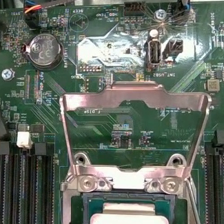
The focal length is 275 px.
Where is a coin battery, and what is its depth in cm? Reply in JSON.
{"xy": [45, 51], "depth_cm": 16.5}
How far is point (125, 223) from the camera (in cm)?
14.3
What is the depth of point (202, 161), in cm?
15.4
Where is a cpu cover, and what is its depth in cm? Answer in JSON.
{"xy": [136, 96], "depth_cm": 11.3}
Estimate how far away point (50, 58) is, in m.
0.165
